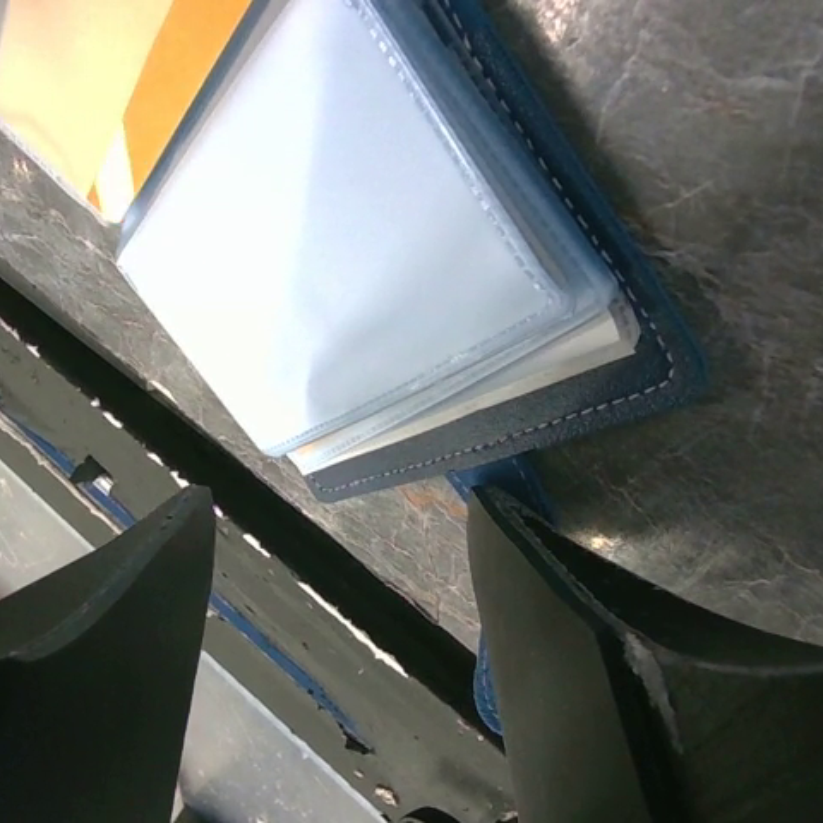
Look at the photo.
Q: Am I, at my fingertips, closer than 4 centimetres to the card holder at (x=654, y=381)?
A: nope
